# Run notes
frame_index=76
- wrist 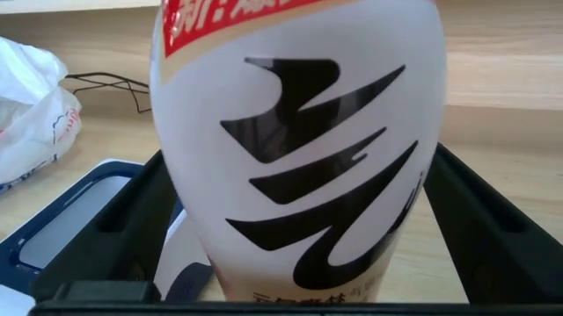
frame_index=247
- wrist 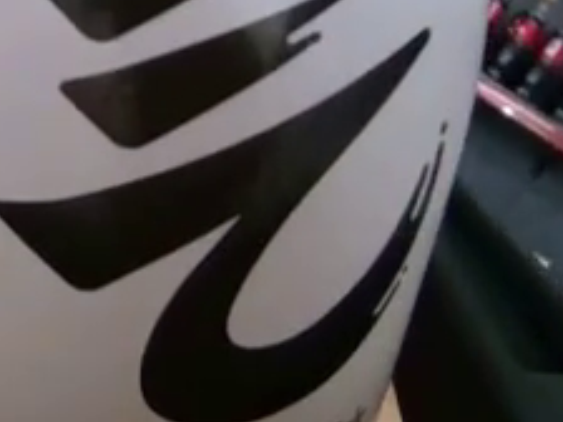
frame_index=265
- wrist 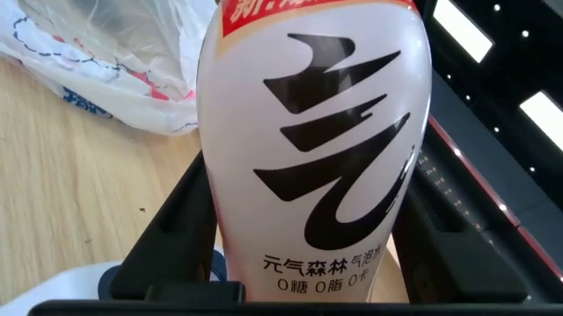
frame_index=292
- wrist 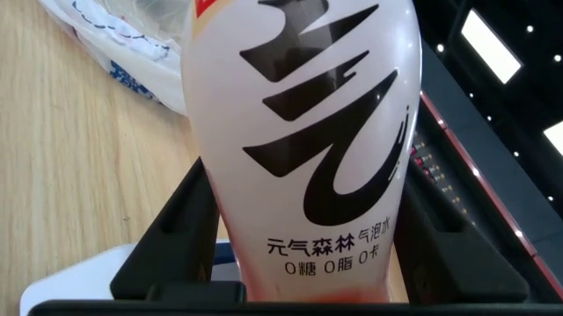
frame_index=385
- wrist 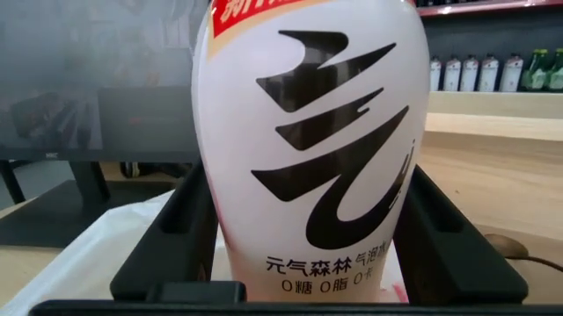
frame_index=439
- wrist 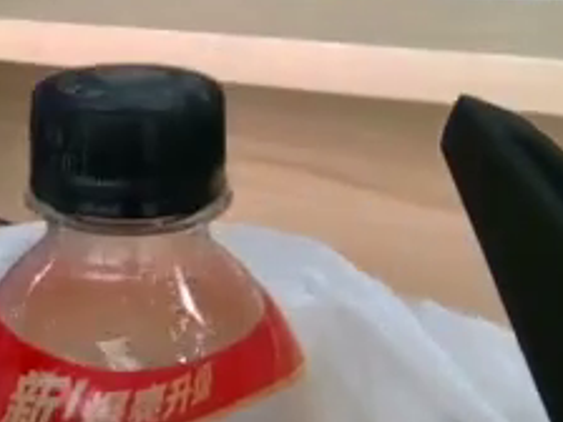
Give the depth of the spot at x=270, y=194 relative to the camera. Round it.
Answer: Approximately 17 inches.
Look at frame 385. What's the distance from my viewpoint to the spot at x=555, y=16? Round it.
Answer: The camera is 57 inches from the spot at x=555, y=16.
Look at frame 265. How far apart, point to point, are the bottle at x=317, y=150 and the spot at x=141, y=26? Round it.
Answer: Approximately 18 inches.
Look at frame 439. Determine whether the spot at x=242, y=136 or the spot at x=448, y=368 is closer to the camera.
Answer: The spot at x=448, y=368 is nearer.
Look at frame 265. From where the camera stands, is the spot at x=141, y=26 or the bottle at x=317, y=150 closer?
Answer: The nearer one is the bottle at x=317, y=150.
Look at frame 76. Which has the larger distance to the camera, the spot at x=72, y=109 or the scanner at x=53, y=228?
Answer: Probably the spot at x=72, y=109.
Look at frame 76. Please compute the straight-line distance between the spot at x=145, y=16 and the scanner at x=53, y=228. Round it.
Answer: The distance is about 18 inches.
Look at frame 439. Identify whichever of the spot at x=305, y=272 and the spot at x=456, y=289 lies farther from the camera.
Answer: It's the spot at x=456, y=289.
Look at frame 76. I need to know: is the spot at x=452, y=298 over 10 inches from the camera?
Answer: no
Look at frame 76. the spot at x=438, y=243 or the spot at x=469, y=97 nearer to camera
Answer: The spot at x=438, y=243 is nearer.
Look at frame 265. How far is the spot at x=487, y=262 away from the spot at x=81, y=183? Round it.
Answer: About 10 inches apart.
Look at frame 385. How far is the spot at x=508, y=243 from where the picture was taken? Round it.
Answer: It's about 14 inches away.
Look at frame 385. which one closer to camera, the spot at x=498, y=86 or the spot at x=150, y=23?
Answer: I'd say the spot at x=150, y=23.
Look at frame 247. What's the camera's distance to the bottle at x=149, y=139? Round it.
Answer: I'd estimate 3 inches.
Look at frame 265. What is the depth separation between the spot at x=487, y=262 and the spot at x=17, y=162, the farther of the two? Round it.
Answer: I'd say 5 inches.
